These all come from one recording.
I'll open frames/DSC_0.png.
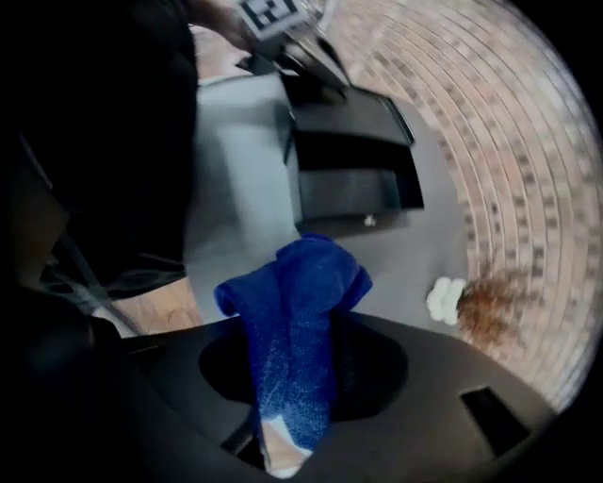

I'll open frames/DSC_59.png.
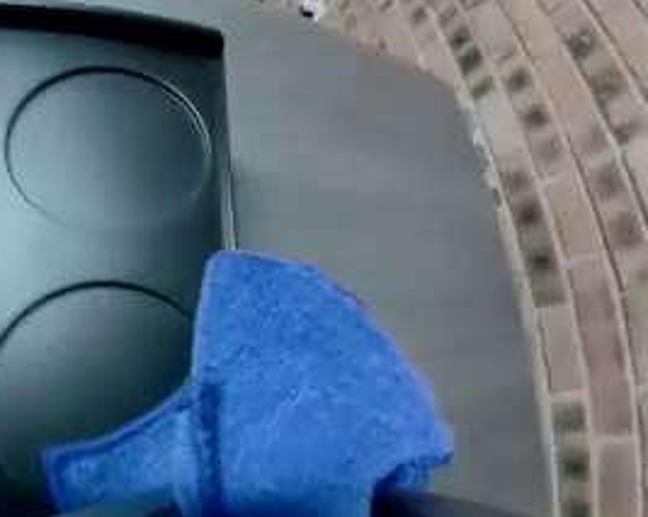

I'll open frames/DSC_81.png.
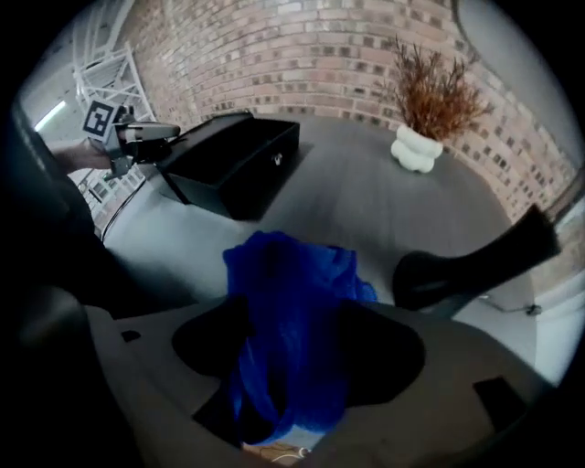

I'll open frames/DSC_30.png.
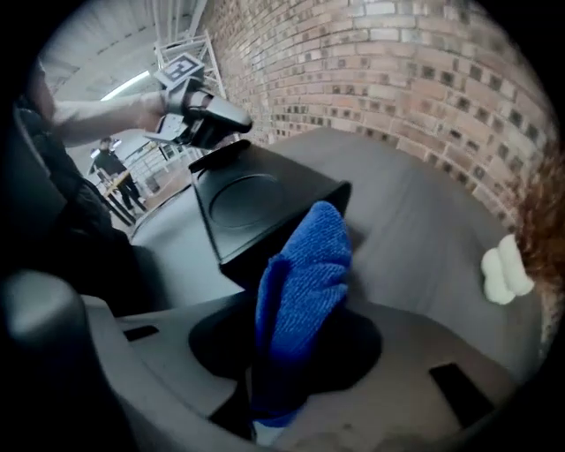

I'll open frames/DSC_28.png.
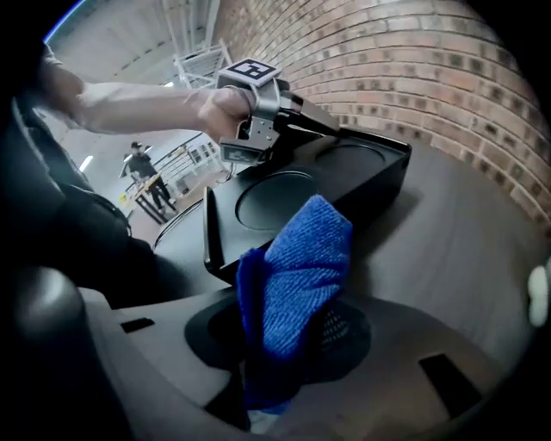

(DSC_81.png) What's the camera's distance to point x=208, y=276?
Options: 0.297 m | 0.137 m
0.137 m
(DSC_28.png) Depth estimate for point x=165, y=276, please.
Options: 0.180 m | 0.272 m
0.180 m
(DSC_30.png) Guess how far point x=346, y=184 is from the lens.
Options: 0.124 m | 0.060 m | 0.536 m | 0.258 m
0.124 m
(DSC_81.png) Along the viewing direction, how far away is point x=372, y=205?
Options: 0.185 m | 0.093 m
0.185 m
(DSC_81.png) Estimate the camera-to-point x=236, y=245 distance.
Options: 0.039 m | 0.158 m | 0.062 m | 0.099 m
0.158 m
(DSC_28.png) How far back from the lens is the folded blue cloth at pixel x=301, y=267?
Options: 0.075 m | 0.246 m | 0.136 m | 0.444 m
0.075 m
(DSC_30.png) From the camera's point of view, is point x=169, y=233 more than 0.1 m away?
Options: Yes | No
Yes
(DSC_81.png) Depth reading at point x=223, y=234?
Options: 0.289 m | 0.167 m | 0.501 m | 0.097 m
0.167 m
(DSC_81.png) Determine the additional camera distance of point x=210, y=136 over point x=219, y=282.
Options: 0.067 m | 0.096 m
0.067 m
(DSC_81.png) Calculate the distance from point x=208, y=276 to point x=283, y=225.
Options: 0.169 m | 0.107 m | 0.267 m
0.107 m
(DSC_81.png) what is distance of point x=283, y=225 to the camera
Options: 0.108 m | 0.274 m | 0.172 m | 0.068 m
0.172 m
